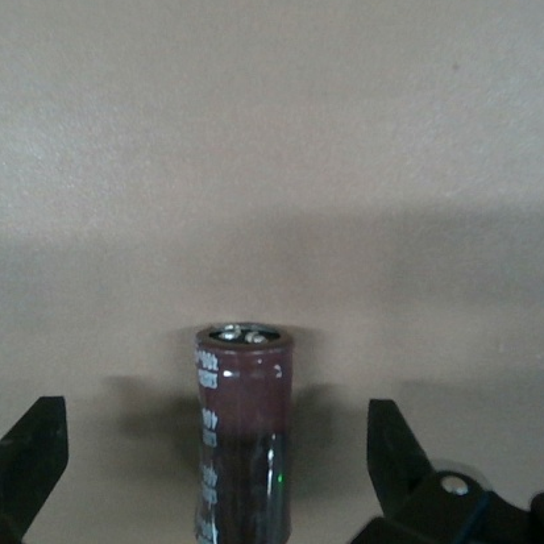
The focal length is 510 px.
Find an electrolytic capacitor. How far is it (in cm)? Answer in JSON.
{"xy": [243, 360], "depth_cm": 13.9}
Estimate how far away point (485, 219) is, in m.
0.160
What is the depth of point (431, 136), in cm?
15.9
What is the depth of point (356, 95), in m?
0.159
